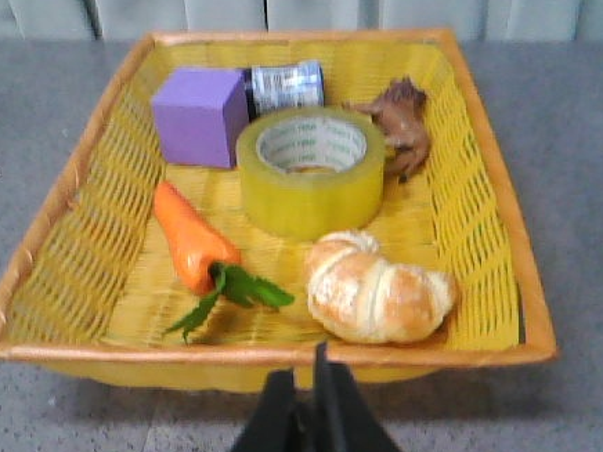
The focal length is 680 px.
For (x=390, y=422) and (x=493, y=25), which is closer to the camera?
(x=390, y=422)

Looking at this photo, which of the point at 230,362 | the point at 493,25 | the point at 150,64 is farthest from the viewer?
the point at 493,25

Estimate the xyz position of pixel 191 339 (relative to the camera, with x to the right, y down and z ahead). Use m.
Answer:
(-0.067, 0.069, 0.415)

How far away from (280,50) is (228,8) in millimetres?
162

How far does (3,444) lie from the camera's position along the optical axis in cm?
38.3

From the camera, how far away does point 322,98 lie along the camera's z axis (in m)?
0.60

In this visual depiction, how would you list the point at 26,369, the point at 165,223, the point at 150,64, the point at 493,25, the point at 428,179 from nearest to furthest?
the point at 26,369 < the point at 165,223 < the point at 428,179 < the point at 150,64 < the point at 493,25

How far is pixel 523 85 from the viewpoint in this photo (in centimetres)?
67.4

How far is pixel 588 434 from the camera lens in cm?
38.0

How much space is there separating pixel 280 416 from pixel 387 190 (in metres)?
0.45

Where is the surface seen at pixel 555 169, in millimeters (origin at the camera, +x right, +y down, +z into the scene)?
(209, -47, 565)

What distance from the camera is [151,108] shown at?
582 mm

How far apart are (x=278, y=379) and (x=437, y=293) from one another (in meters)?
0.29

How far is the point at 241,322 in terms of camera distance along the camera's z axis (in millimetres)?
422

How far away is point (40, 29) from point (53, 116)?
18.7 cm

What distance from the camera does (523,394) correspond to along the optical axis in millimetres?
399

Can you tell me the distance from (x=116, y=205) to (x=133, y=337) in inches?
4.69

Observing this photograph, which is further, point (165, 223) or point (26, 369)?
point (165, 223)

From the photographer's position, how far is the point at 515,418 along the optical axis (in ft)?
1.27

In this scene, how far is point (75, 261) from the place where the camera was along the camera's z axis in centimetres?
42.7

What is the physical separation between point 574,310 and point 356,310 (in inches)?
6.43

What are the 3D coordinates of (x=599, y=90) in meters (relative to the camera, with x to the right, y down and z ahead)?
(0.286, -0.130, 0.663)
